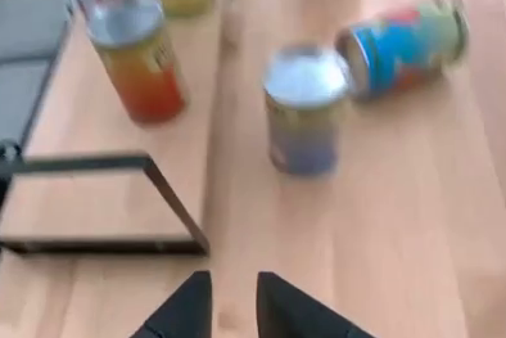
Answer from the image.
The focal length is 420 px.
(1) Is the separation between the orange-labelled can at <126, 27> and the tool tip below 20 centimetres?
Solution: No
(2) How big is the gap between the gripper tips and the silver-topped can at <306, 76>?
Solution: 27.3 centimetres
(3) How much more must the gripper move forward for its fingers to be level with the blue can at <397, 48>?
Solution: 31.9 centimetres
(4) Side offset from my fingertips to the blue can at <397, 48>?
Solution: Right: 17.5 centimetres
(5) State the up/down offset of the blue can at <397, 48> from the gripper's pointing line in the end effector's frame.
Solution: Up: 7.2 centimetres
